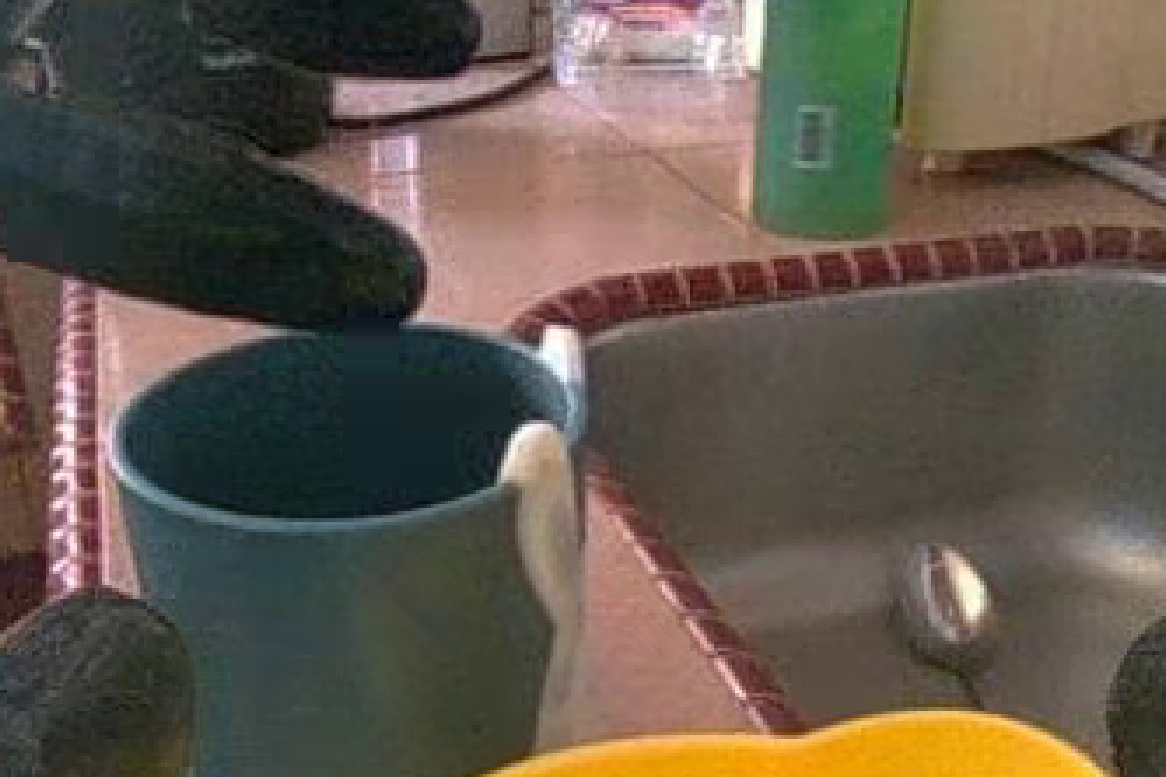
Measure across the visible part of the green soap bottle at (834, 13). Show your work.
Real size ≈ 5.4 cm
Endpoints: (768, 9), (904, 18)
Size in pixels = √((904 − 768)² + (18 − 9)²) = 136 px
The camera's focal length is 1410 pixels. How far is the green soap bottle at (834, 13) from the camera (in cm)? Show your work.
Depth = focal length × real size / size in pixels = 1410 × 5.4 / 136 = 56.0 cm
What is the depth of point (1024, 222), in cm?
62.0
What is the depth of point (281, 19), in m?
0.27
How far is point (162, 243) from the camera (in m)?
0.20
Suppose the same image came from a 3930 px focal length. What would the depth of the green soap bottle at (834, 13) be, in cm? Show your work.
Depth = focal length × real size / size in pixels = 3930 × 5.4 / 136 = 156.0 cm
